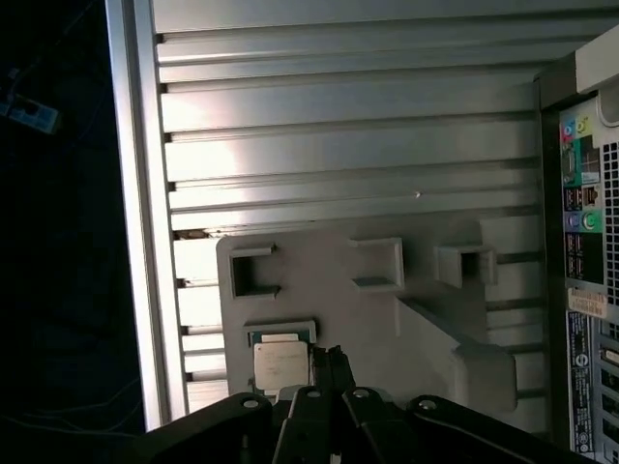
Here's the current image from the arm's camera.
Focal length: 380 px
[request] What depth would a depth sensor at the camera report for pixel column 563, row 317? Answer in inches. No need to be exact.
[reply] 12
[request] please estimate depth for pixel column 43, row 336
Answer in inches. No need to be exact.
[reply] 45
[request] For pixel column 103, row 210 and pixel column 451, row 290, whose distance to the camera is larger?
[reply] pixel column 103, row 210
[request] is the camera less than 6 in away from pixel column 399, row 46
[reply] no
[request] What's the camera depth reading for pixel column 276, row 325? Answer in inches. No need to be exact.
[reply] 12
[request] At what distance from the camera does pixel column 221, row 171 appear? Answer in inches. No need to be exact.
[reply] 12
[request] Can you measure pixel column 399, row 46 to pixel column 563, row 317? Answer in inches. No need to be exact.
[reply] 10
